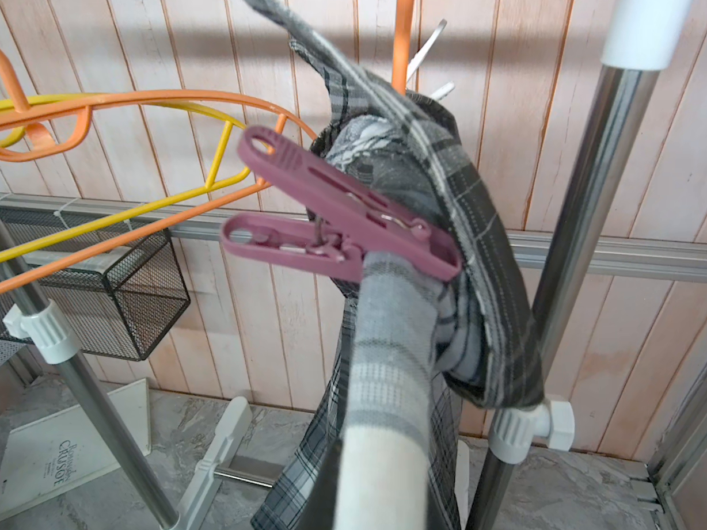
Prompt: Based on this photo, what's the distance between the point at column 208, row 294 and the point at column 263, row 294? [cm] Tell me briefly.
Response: Looks like 10.6 cm.

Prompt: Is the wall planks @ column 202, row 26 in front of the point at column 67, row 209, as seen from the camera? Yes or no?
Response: Yes

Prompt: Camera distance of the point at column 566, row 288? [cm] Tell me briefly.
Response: 19.8 cm or so.

